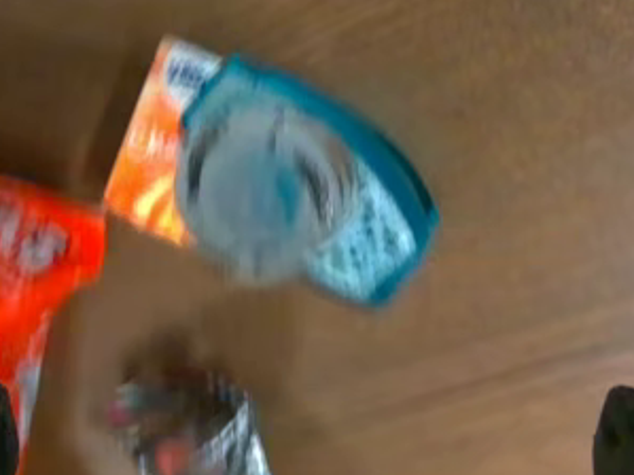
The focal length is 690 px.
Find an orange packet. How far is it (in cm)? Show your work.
Pixel: (141, 191)
Edges: (146, 231), (176, 38)
Size in the image = √((176 − 146)² + (231 − 38)²) = 195 px
Actual size ≈ 8.1 cm
Distance from the camera = focal length × actual size ÷ size in the image = 690 × 8.1 ÷ 195 = 28.7 cm
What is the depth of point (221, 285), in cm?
31.0
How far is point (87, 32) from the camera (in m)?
0.320
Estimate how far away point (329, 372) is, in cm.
30.2
